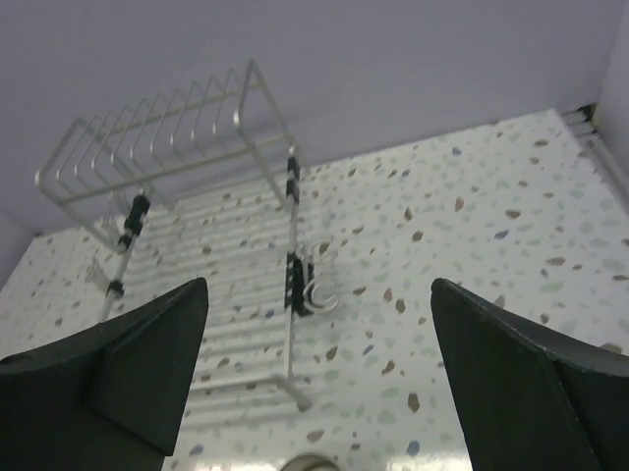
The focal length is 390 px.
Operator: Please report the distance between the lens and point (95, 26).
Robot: Roughly 0.539 meters from the viewpoint.
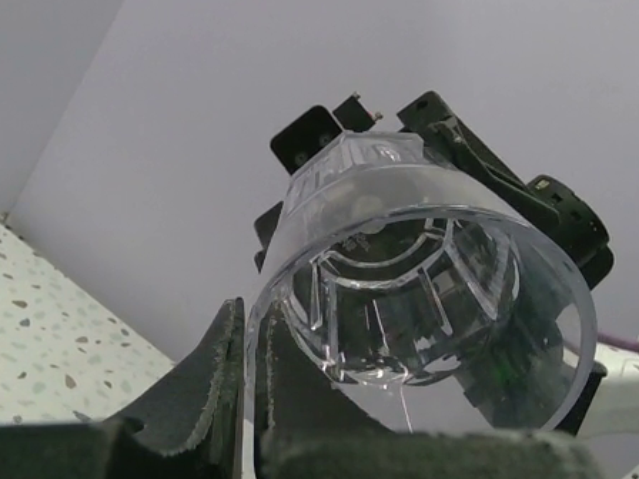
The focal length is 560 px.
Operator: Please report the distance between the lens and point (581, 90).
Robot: Roughly 0.690 meters from the viewpoint.
